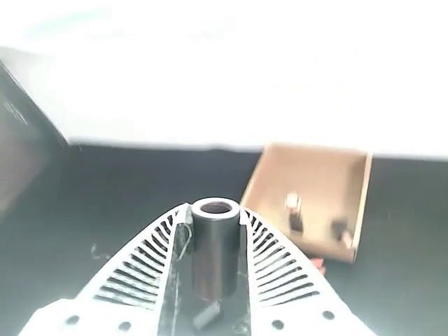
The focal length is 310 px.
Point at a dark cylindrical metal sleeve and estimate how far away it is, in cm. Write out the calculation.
Pixel: (218, 264)
Edges: (215, 198), (215, 299)
Span in the image = 299 - 198 = 101 px
True span ~ 4.2 cm
Depth = focal length * true span / span in the image = 310 * 4.2 / 101 = 12.9 cm
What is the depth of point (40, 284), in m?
0.51
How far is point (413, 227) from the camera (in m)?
0.41
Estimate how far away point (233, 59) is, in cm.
47.0
